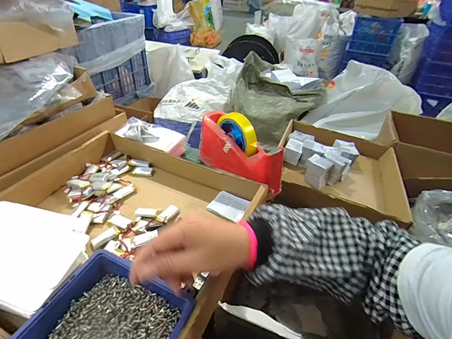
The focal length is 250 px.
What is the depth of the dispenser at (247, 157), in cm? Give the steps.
Opposite edges: (201, 126), (282, 172)
Physical size ≈ 18.2 cm
Size in pixels = √((282 − 201)² + (172 − 126)²) = 93 px
Distance from the camera = focal length × physical size / size in pixels = 250 × 18.2 / 93 = 48.9 cm
